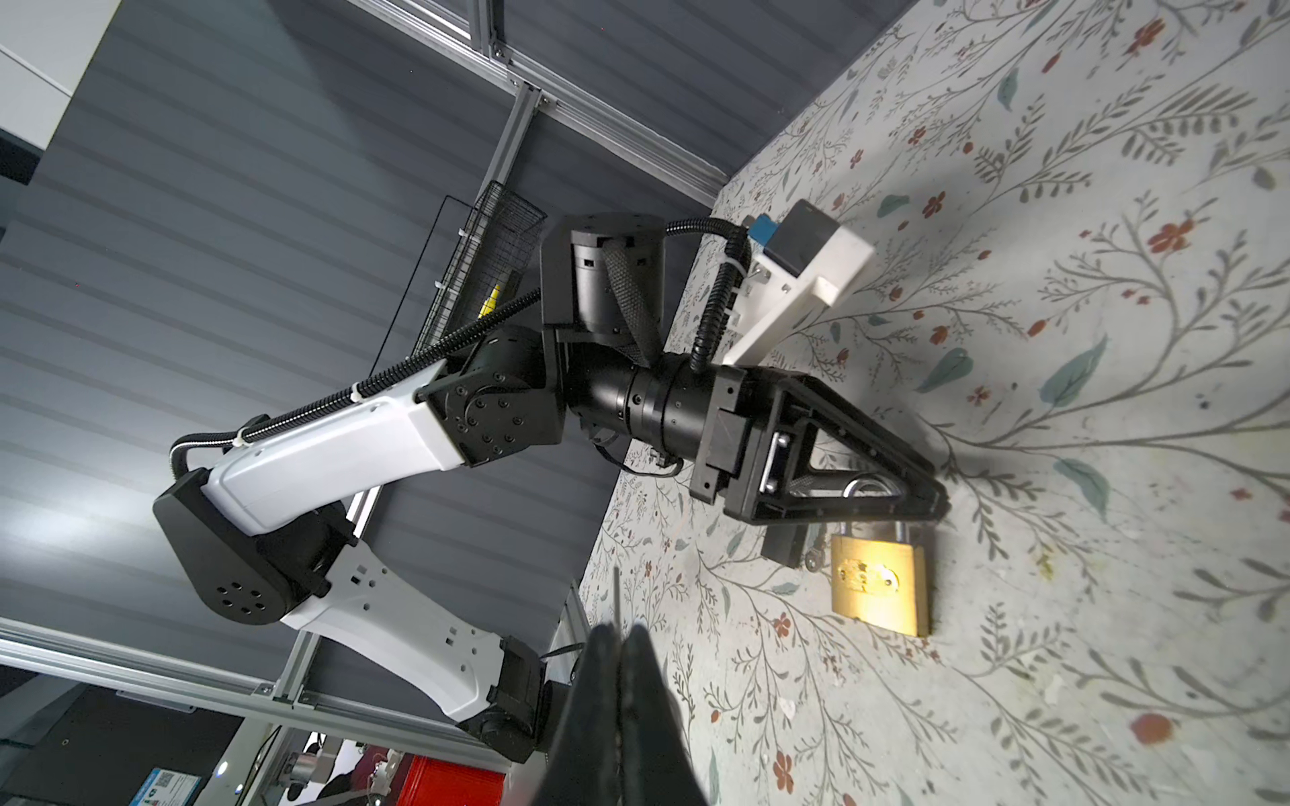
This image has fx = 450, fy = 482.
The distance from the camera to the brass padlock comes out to 229 mm.
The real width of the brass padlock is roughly 50 mm.
